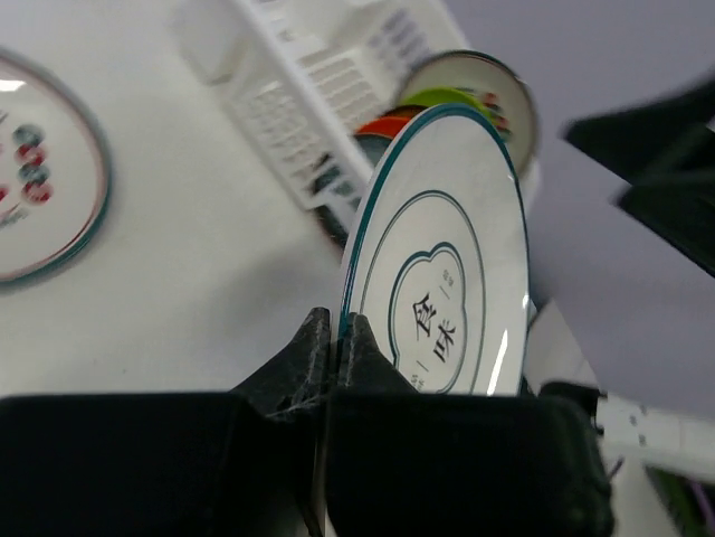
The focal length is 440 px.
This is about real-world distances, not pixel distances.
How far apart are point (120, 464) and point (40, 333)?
38.5cm

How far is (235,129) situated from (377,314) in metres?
0.40

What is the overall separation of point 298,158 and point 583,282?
553 millimetres

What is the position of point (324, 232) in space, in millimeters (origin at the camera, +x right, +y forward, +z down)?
(-43, 528, -44)

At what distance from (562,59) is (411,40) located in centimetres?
22.6

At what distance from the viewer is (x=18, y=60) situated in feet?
1.24

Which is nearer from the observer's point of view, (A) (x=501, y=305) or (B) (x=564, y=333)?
(A) (x=501, y=305)

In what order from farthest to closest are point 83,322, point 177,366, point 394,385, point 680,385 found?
point 680,385 > point 177,366 > point 83,322 > point 394,385

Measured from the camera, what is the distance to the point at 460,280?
0.23m

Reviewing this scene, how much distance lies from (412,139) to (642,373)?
801mm

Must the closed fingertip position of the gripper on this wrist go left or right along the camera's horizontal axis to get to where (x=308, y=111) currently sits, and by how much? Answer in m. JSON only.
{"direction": "left", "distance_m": 0.039}

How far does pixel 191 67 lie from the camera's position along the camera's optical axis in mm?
478

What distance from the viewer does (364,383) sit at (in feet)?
0.28

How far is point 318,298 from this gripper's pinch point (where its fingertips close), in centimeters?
35.0

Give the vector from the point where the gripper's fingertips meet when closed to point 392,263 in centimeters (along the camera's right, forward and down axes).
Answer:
(2.0, 3.1, -1.9)

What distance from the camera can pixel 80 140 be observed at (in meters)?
0.38

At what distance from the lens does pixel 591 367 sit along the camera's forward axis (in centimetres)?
81.8

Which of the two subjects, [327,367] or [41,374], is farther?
[41,374]

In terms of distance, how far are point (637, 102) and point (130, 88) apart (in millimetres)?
636

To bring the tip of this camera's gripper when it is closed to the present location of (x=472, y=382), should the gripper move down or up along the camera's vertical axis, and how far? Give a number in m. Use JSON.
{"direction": "down", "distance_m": 0.048}

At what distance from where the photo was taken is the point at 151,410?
32mm

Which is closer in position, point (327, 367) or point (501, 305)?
point (327, 367)

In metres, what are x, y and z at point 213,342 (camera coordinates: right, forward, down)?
(-0.139, 0.412, 0.071)

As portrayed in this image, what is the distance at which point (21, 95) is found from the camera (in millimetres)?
356

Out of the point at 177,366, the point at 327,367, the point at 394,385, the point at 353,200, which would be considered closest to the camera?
the point at 394,385

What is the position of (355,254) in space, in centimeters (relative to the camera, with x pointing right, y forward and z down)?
(-0.1, 13.9, -0.4)

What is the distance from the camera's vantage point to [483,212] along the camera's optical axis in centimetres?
23.7
